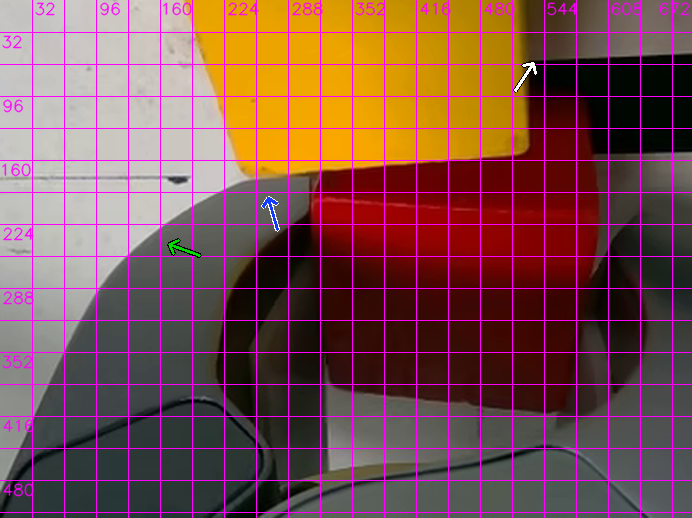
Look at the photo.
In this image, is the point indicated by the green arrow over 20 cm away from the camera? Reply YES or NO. NO
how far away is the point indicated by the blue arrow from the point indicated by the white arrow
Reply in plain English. It comes to 5.2 cm.
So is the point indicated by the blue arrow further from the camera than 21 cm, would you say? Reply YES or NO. NO
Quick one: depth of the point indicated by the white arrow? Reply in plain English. Roughly 12.4 cm from the viewpoint.
